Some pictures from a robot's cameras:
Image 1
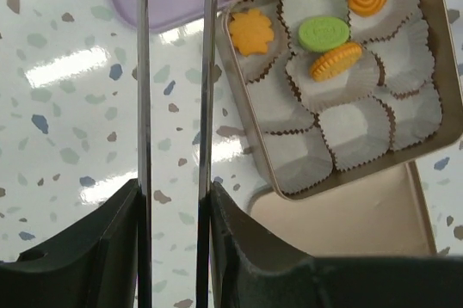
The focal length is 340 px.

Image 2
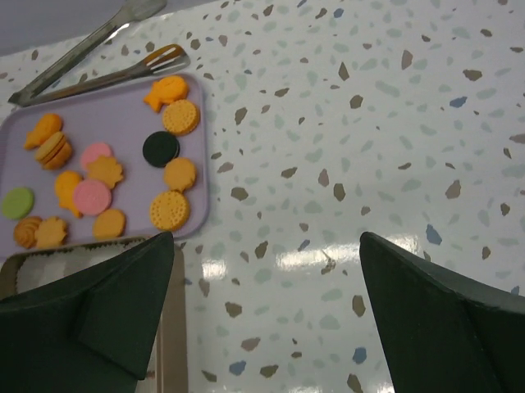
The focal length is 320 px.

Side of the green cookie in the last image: left.
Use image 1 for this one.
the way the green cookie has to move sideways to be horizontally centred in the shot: left.
